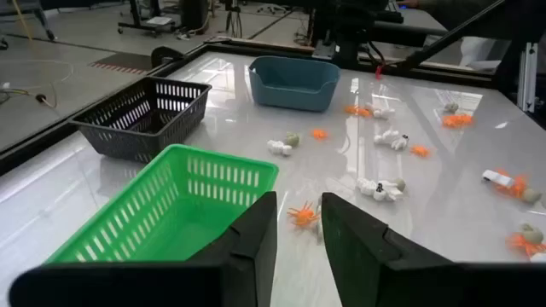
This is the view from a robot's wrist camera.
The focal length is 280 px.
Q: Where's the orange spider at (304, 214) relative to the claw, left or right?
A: Right for the orange spider at (304, 214).
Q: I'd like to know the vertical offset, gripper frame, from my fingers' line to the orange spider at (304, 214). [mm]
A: 95 mm down relative to the gripper axis.
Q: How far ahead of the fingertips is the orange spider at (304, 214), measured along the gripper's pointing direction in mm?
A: About 146 mm.
